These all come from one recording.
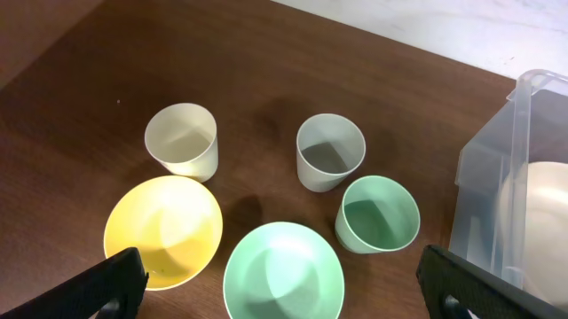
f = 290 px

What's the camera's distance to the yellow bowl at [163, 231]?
I'd estimate 34.5 cm.

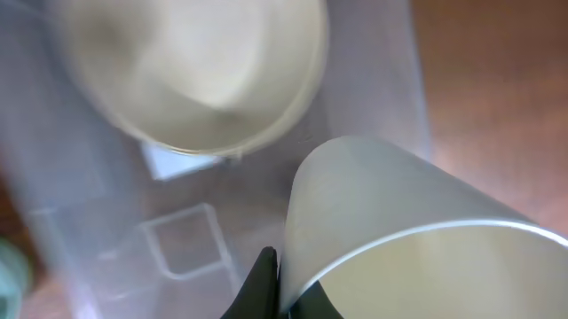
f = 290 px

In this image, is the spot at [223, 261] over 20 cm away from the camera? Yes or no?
yes

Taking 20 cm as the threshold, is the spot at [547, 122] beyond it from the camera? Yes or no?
yes

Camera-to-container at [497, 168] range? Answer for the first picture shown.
Depth: 28.6 cm.

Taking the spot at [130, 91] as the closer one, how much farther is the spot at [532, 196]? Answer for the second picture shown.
16.0 cm.

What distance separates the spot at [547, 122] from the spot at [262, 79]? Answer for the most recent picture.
Best guess: 42.7 cm.

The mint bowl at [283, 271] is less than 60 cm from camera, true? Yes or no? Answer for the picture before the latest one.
yes

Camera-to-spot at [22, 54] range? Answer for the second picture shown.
Close to 26.8 cm.

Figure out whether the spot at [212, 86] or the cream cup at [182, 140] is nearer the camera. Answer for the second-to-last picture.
The cream cup at [182, 140] is the nearer one.

